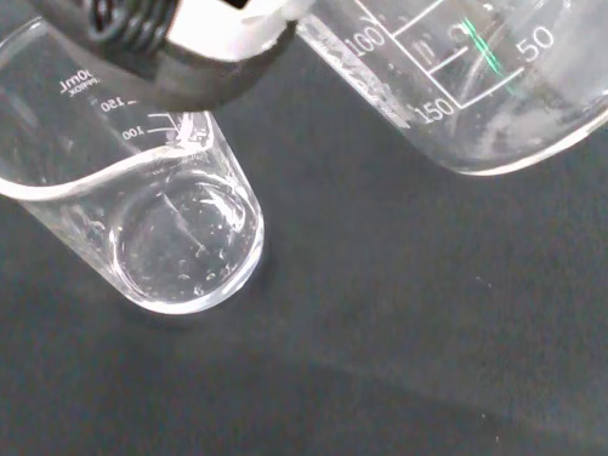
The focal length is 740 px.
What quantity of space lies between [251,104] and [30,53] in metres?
0.107

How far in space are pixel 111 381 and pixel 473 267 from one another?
140mm

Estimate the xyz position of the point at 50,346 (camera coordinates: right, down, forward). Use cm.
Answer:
(-9.7, 4.6, 28.8)

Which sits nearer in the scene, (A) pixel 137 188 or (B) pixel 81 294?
(A) pixel 137 188

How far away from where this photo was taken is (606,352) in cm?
24.7

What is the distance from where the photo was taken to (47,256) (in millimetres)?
308

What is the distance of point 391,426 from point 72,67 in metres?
0.160

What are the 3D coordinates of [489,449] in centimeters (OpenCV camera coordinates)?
(6.1, 7.2, 23.9)

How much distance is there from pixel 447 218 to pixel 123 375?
0.443 ft

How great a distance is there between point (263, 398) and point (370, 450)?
0.138 ft

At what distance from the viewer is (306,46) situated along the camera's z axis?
1.098 feet

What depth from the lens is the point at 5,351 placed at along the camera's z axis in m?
0.290

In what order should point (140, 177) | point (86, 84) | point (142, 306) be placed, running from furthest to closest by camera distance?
point (142, 306) → point (86, 84) → point (140, 177)

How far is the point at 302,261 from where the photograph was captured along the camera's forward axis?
11.23 inches

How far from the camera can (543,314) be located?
25.7cm

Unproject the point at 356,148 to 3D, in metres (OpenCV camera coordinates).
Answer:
(0.021, -0.033, 0.305)

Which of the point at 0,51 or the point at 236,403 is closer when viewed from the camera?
the point at 0,51

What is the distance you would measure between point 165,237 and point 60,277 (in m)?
0.075

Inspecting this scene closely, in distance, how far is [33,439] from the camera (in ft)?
0.888

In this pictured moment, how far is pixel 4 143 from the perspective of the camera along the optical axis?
0.767 ft

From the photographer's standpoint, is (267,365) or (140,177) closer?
(140,177)

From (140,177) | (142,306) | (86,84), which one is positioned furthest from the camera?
(142,306)

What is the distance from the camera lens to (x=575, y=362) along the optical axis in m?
0.248
